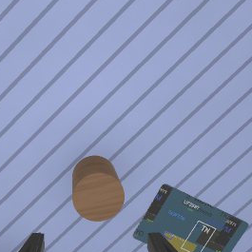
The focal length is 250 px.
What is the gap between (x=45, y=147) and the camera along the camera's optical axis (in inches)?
7.32

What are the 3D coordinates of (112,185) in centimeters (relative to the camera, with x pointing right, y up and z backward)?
(-0.9, -3.9, -16.7)

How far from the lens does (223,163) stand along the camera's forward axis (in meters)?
0.22

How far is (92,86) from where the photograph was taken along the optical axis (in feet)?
0.60

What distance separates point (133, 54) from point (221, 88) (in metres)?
0.07

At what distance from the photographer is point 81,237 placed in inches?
8.22

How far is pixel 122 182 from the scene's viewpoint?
0.674ft

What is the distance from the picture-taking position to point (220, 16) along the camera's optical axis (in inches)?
7.57

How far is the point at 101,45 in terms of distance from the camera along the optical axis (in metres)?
0.18

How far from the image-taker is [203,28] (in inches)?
7.55

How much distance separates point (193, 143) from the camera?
0.21 meters

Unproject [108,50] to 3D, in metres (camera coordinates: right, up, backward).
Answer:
(-0.013, 0.054, -0.181)

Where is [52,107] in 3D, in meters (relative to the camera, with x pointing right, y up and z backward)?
(-0.054, 0.013, -0.181)
